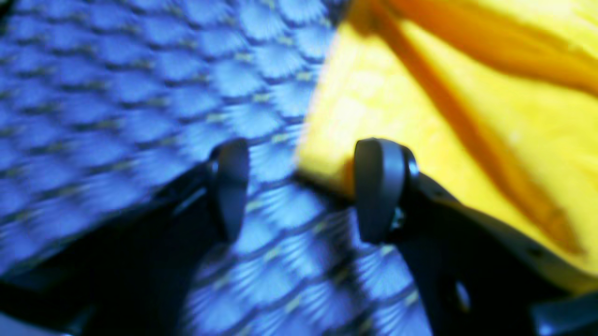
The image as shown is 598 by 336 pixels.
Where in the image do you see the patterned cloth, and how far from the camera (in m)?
(140, 93), 0.157 m

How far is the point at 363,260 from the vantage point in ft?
0.447

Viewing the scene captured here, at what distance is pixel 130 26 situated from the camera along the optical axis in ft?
0.551

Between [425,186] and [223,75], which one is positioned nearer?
[425,186]

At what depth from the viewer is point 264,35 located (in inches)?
6.56

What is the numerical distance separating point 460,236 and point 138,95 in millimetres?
181

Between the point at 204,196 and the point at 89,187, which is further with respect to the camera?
the point at 89,187

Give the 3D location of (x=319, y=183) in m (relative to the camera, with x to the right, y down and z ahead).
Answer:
(0.009, 0.007, 0.146)

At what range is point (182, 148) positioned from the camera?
150 millimetres

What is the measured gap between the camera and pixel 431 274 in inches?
2.97

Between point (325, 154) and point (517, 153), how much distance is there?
108 mm

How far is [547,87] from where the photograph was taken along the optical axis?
156 millimetres

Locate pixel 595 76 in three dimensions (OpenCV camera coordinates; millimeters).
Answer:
(175, -56, 148)

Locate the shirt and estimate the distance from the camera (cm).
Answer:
(466, 116), 15.1 cm

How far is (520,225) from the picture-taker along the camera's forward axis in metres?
0.142

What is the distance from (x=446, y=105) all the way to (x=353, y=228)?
9.6 cm

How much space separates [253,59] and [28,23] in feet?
0.522

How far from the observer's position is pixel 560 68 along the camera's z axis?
15.2 cm

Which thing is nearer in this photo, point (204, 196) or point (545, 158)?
point (204, 196)
